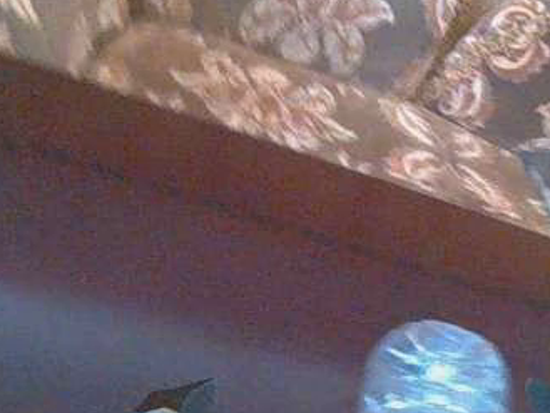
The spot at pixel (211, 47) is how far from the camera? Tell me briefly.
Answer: Approximately 126.5 cm.
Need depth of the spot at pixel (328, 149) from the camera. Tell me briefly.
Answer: Around 113.2 cm.
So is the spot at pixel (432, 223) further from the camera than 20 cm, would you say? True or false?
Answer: true
